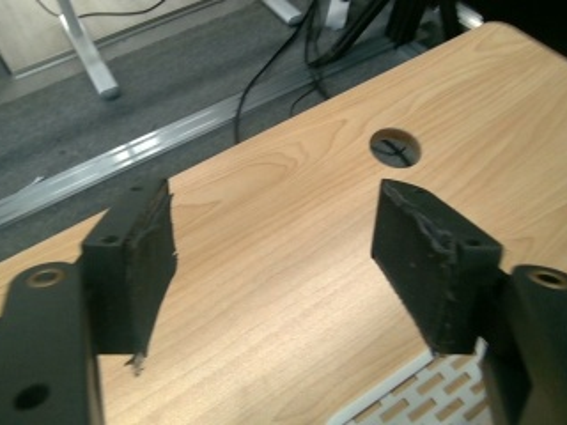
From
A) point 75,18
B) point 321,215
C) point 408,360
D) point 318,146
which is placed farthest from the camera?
point 75,18

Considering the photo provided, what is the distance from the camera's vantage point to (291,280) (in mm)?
300

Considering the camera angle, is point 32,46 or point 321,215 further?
point 32,46

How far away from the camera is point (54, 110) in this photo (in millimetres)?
1176

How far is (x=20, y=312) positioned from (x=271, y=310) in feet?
0.774

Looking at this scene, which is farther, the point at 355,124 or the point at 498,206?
the point at 355,124

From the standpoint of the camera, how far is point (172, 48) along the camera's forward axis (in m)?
1.374

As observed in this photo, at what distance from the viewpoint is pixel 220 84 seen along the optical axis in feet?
4.258

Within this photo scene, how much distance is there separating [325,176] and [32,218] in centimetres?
95.3

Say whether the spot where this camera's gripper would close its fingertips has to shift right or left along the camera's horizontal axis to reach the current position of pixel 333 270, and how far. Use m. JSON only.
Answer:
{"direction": "right", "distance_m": 0.039}

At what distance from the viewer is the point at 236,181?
0.345 metres

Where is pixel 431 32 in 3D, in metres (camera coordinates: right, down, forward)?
(0.548, -0.672, 1.481)

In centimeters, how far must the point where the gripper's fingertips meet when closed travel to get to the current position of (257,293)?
19.2

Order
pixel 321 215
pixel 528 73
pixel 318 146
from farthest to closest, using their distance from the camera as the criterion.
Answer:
1. pixel 528 73
2. pixel 318 146
3. pixel 321 215

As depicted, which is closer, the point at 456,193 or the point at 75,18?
the point at 456,193

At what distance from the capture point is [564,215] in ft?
1.148

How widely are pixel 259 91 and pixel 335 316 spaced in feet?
3.679

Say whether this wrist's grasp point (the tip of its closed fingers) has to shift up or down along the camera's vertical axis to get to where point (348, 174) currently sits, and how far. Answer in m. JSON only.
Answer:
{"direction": "up", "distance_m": 0.037}

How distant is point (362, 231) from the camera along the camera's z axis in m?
0.328

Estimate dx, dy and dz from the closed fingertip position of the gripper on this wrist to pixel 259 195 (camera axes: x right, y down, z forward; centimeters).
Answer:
(-2.2, -1.7, 22.7)

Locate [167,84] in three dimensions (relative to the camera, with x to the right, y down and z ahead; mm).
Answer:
(-396, -437, 1277)

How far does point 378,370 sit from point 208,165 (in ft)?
0.720

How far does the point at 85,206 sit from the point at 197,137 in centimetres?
38.4

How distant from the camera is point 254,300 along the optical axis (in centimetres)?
29.1

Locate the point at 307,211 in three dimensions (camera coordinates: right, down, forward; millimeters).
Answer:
(20, -1, 334)

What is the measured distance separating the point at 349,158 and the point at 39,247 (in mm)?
281

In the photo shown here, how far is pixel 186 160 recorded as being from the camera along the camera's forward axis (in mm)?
1123
